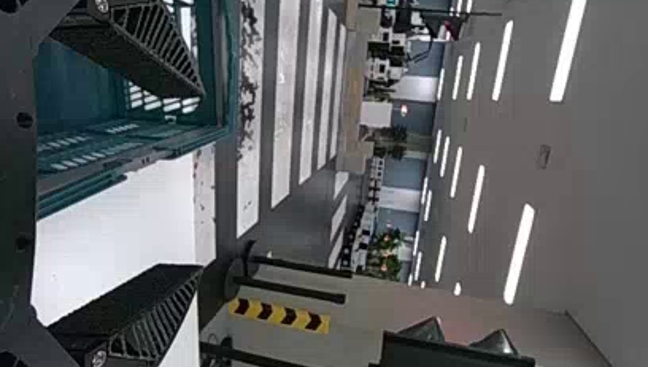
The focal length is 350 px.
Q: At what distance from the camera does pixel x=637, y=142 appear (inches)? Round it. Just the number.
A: 91
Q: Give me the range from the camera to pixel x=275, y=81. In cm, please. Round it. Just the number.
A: 301
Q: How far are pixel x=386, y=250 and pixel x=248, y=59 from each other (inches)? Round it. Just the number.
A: 364
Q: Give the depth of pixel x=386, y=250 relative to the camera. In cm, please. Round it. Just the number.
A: 1084
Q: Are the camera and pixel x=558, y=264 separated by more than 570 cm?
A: No
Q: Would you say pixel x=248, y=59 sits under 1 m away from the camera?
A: No
